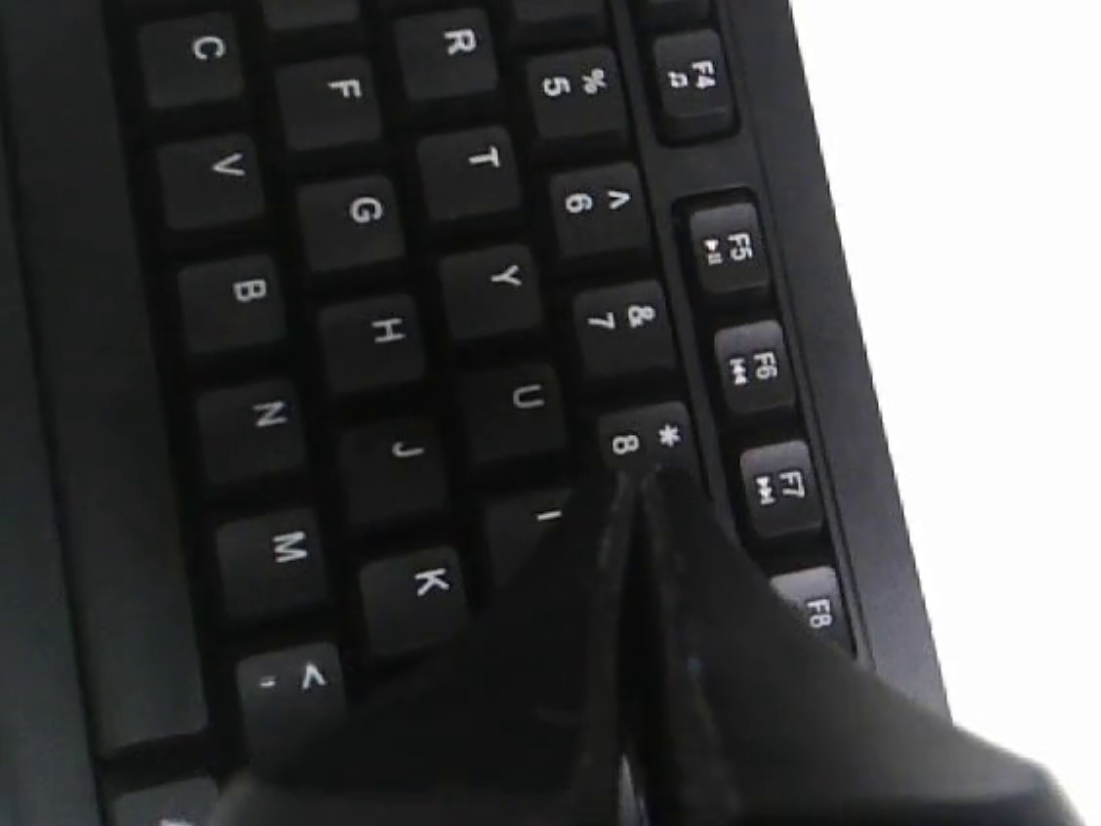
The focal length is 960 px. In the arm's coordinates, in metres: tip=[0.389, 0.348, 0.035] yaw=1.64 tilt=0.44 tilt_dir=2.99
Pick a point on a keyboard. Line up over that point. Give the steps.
Keyboard: pixel (414, 204)
Spot straight below the gripper: (613, 557)
Error right in the picture ≈ -0.031 m
Error up in the picture ≈ 0.053 m
Picture right, in the arm's axes = (cos(yaw), sin(yaw)) = (cos(1.64), sin(1.64)) = (-0.069, 0.998)
Picture up, in the arm's axes = (-sin(yaw), cos(yaw)) = (-0.998, -0.069)
Move = error right · picture right + error up · picture up = -0.031 · (-0.069, 0.998) + 0.053 · (-0.998, -0.069) = (-0.051, -0.035) m
Target = tip + move = (0.389, 0.348) + (-0.051, -0.035) = (0.338, 0.313) m
Distance to move = √((-0.051)² + (-0.035)²) = 0.062 m
Lined up before the move (within 0.02 m)? 0.062 ≥ 0.02, so no
